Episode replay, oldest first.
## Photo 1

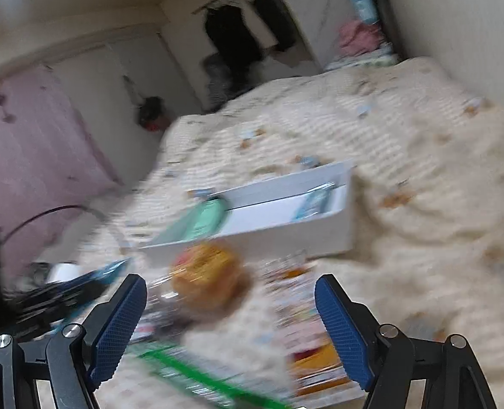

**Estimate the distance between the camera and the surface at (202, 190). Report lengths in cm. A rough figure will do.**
60 cm

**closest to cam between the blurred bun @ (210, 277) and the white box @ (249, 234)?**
The blurred bun

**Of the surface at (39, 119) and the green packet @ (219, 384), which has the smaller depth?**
The green packet @ (219, 384)

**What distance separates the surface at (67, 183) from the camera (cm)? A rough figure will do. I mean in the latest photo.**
149 cm

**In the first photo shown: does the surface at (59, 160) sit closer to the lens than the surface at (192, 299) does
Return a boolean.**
False

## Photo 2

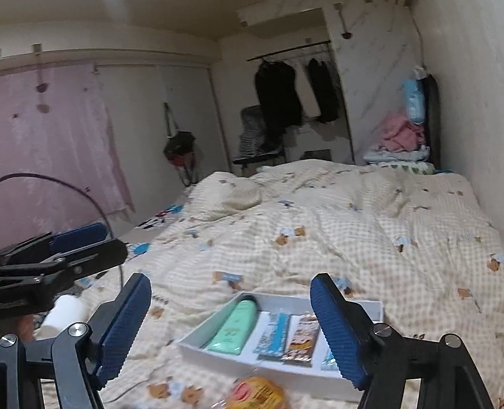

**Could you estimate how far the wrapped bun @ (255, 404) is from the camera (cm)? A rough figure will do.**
20 cm

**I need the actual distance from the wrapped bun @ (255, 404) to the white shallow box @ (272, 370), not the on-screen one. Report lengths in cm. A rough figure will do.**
6 cm

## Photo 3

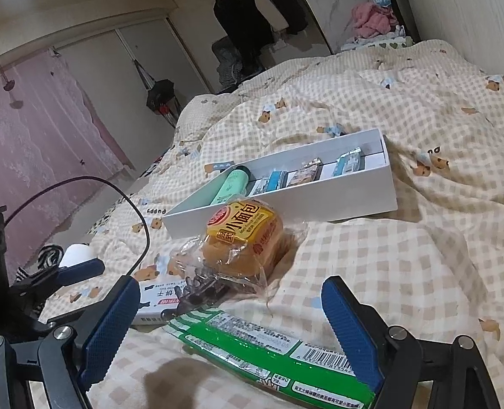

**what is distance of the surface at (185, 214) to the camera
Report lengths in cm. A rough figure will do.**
30 cm

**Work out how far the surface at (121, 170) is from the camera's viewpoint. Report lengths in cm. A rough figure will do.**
183 cm

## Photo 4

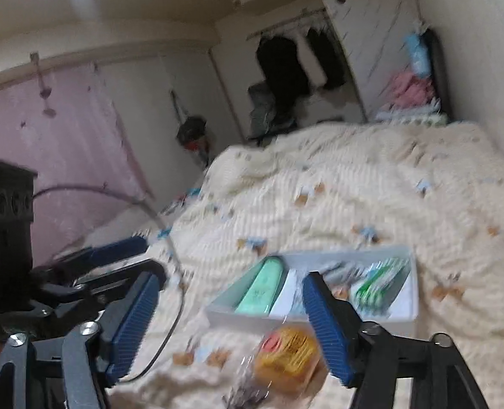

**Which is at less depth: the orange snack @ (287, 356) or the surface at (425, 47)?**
The orange snack @ (287, 356)

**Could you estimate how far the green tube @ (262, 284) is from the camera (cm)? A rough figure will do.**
41 cm

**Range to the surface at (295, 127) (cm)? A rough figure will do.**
262 cm

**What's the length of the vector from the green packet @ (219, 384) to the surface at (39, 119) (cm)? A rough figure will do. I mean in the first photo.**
200 cm

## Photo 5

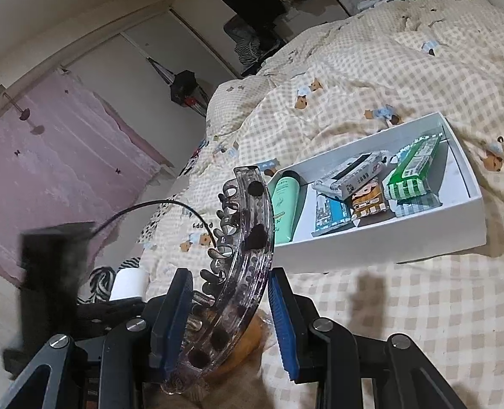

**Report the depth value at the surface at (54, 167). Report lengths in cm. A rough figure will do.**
133 cm

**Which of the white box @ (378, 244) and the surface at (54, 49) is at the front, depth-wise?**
The white box @ (378, 244)

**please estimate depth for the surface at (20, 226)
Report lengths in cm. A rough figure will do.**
111 cm

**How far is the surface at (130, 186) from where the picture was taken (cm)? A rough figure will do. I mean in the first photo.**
202 cm

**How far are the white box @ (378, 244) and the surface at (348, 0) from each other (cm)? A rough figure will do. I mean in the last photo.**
217 cm

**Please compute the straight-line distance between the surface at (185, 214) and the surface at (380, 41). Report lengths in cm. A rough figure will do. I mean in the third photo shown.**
126 cm

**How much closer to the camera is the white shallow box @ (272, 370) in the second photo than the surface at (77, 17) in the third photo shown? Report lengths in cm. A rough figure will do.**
107 cm

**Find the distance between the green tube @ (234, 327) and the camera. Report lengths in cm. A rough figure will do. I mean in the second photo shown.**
40 cm

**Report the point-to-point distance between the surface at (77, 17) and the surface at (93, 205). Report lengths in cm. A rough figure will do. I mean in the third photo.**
154 cm

